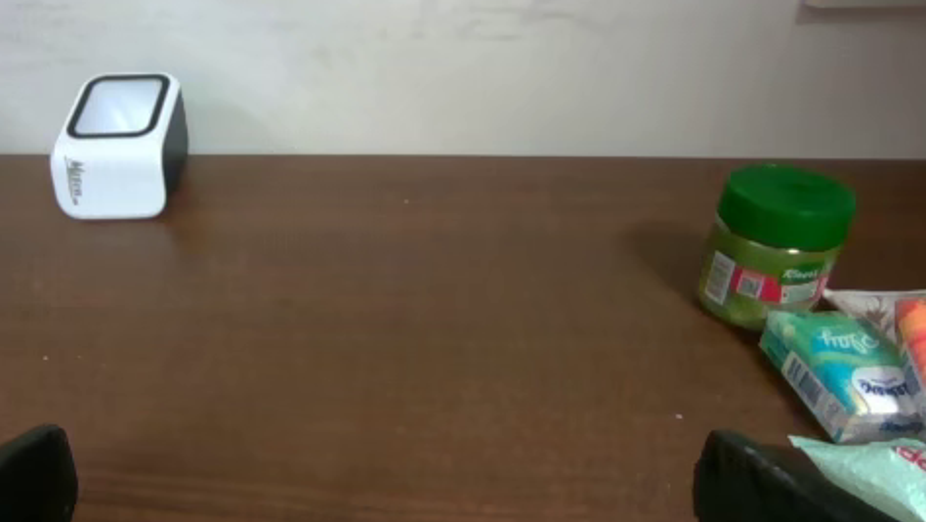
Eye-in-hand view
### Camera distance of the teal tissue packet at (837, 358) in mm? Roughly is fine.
Around 308 mm

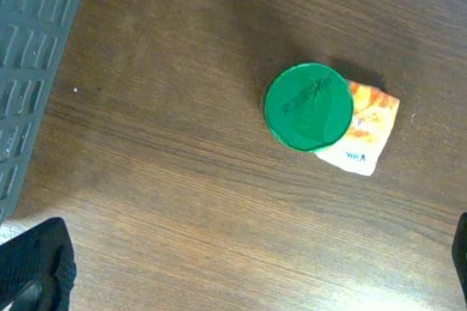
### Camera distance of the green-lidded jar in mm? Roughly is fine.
Around 286 mm

